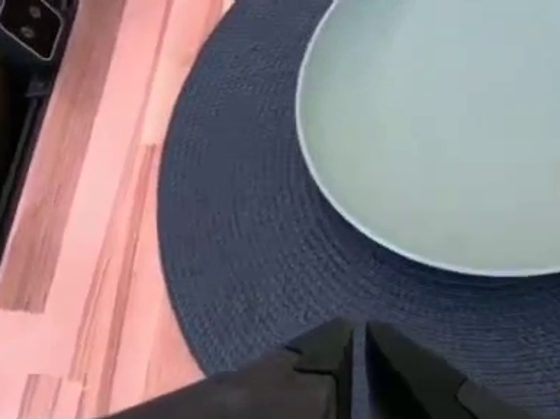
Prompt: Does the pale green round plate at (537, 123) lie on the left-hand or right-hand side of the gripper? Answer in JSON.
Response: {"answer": "right"}

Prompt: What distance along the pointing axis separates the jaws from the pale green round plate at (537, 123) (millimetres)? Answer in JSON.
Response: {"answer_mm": 141}

